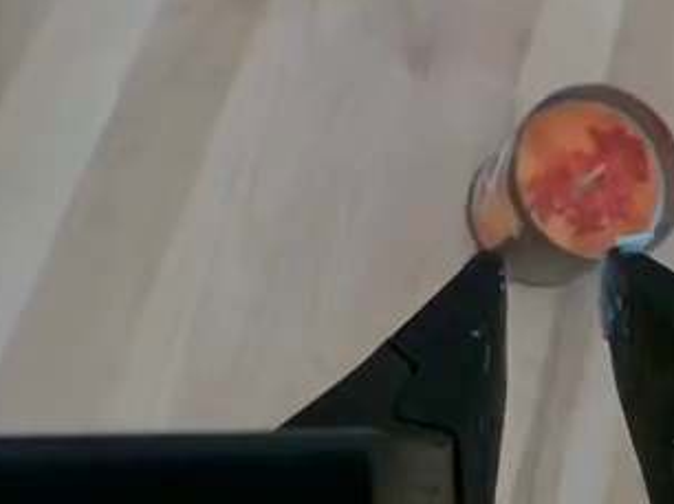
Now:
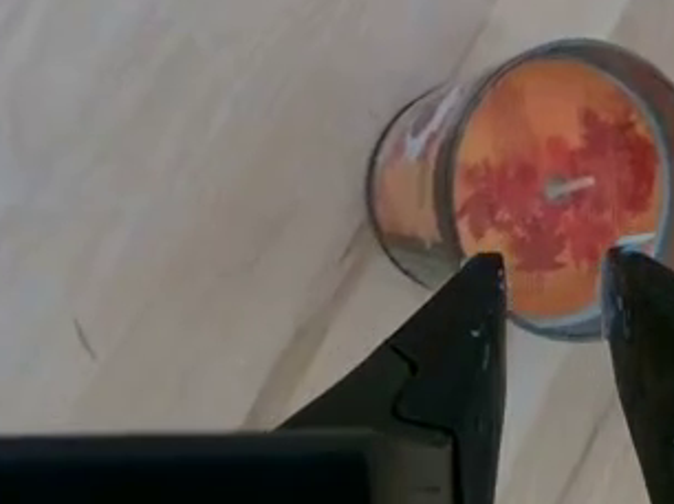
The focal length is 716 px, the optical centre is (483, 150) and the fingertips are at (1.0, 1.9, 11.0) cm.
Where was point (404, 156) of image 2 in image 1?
[487, 191]
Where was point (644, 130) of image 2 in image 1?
[632, 131]
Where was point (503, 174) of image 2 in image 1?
[549, 180]
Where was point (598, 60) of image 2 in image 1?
[588, 96]
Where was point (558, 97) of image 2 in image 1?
[570, 124]
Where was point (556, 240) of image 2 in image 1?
[595, 212]
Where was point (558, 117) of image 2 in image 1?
[574, 136]
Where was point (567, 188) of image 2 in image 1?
[591, 176]
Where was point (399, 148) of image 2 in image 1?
[483, 189]
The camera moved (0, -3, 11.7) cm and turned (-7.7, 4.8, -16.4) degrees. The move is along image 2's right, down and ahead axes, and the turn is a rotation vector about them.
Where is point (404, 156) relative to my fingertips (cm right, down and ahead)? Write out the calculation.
Match in image 1: (487, 191)
Lens distortion: small
With the camera's turn undone = (487, 191) rotated by (7.7, -4.8, 16.4) degrees = (430, 87)
Parallax in y = 87 − 156 = -69 px
Pixels from centre = 87 − 150 = -63 px
Depth = (focal length × move down − pixels from centre × move ahead) / parallax = (716 × (-3) − (-63) × 11.7) / (-69) = (-2148 − (-737.1)) / (-69) = -1410.9 / (-69) = 20.4 cm
Right of the camera = (x − centre x) × depth / focal length = (404 − 483) × 20.4 / 716 = -2.3 cm
Down from the camera = (y − centre y) × depth / focal length = (156 − 150) × 20.4 / 716 = 0.2 cm
Offset = (right, down, depth) − fingertips = (-2.3, 0.2, 20.4) − (1.0, 1.9, 11.0) = (-3.3, -1.7, 9.4) cm
Would closing now pinch that exact spot? no
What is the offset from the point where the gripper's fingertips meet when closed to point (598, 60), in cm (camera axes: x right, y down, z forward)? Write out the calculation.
Match in image 1: (588, 96)
Lens distortion: small
With the camera's turn undone = (588, 96) rotated by (7.7, -4.8, 16.4) degrees = (554, 24)
Parallax in x = 554 − 598 = -44 px
Pixels from centre = 554 − 483 = 71 px
Depth = (focal length × move right − pixels from centre × move ahead) / parallax = (716 × 0 − 71 × 11.7) / (-44) = (0 − 830.7) / (-44) = -830.7 / (-44) = 18.9 cm
Right of the camera = (x − centre x) × depth / focal length = (598 − 483) × 18.9 / 716 = 3.0 cm
Down from the camera = (y − centre y) × depth / focal length = (60 − 150) × 18.9 / 716 = -2.4 cm
Offset = (right, down, depth) − fingertips = (3.0, -2.4, 18.9) − (1.0, 1.9, 11.0) = (2.0, -4.3, 7.9) cm
Would closing now pinch that exact spot? no
